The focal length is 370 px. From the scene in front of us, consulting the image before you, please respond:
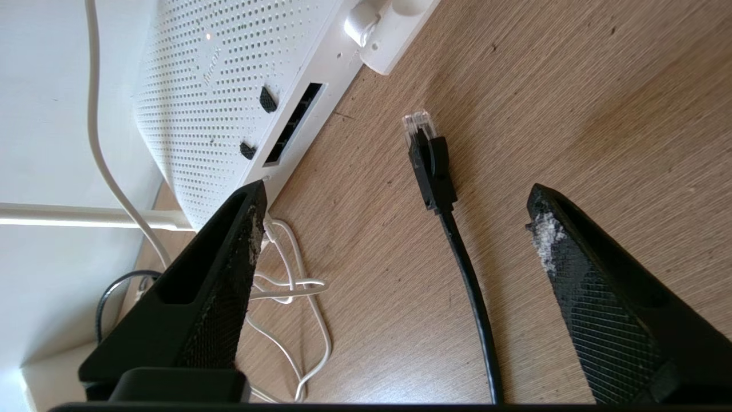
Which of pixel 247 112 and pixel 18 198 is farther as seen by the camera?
pixel 18 198

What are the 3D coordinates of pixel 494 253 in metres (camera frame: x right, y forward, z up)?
(0.053, 0.149, -0.018)

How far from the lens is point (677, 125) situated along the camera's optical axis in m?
0.11

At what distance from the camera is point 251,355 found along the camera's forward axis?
0.31 m

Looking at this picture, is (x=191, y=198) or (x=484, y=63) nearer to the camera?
(x=484, y=63)

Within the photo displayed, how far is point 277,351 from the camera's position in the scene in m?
0.28

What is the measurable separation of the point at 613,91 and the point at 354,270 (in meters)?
0.14

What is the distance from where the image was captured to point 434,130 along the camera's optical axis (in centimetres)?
15.2

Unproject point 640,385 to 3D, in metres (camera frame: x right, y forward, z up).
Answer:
(0.050, 0.067, -0.032)

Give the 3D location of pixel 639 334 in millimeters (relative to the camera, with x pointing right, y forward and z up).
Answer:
(50, 67, -23)

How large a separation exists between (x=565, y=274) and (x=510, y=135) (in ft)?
0.20

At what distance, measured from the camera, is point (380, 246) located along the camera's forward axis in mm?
188

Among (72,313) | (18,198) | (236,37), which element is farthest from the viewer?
(72,313)

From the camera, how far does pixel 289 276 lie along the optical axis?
0.761 ft

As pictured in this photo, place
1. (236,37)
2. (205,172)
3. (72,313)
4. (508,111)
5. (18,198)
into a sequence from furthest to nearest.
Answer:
(72,313)
(18,198)
(205,172)
(236,37)
(508,111)

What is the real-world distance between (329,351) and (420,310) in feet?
0.27

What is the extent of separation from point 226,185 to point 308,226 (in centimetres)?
5.1

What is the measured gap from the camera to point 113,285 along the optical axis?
0.40 m

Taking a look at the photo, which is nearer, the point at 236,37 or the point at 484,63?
the point at 484,63

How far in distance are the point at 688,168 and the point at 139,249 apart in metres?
0.43

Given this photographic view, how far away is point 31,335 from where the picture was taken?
0.39m

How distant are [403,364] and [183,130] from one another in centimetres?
18.0

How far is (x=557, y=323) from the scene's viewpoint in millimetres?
139
